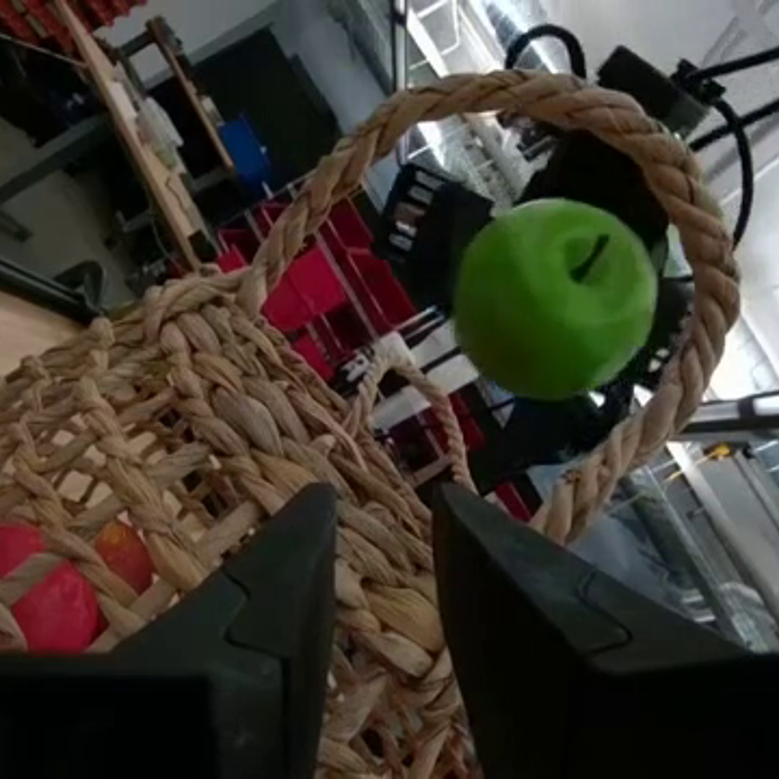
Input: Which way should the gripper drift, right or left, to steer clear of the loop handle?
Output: Left.
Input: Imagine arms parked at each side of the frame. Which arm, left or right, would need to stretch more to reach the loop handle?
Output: Left.
